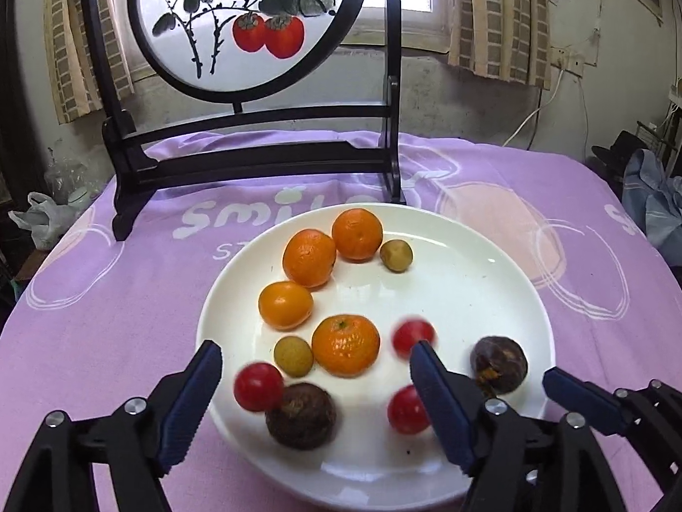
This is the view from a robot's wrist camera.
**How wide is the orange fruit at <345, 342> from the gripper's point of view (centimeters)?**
4.2 centimeters

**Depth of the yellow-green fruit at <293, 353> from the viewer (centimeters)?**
18.5 centimeters

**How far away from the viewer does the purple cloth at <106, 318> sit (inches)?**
9.3 inches

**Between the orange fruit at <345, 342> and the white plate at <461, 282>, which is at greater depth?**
the white plate

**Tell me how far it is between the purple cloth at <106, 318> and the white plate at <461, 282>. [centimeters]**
32.6 centimeters

